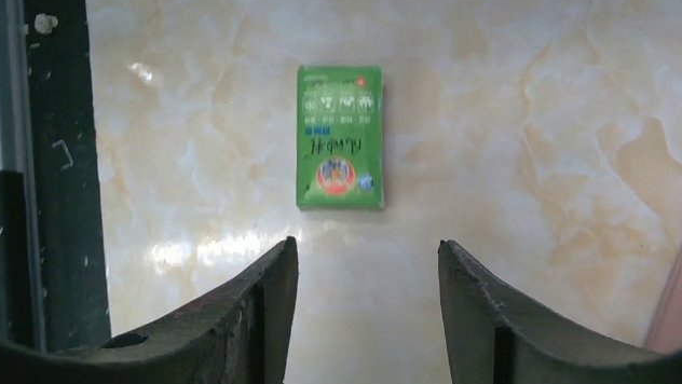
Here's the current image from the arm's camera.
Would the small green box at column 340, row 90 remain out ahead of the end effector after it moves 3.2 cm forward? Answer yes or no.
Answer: Yes
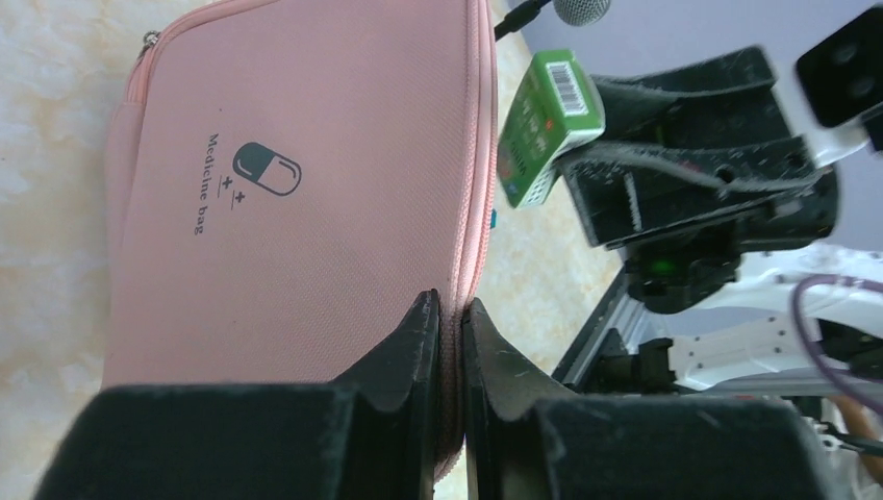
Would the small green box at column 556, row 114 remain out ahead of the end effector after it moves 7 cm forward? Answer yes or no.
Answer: No
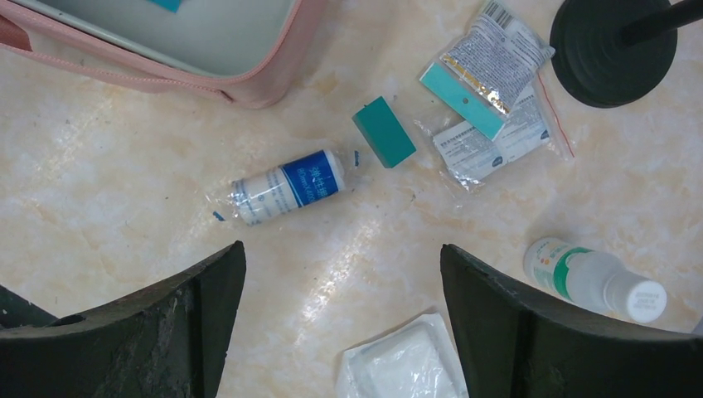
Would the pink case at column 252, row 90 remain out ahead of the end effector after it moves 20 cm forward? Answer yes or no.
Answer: No
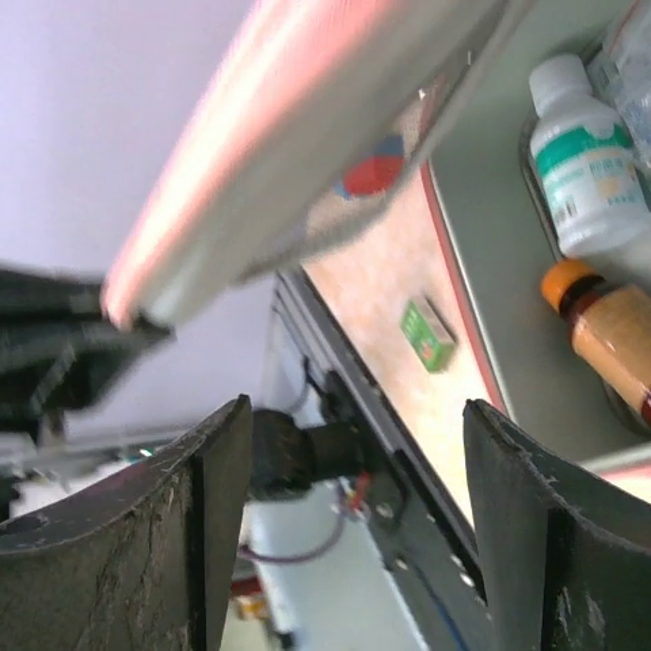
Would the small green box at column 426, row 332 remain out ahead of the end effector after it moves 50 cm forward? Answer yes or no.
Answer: No
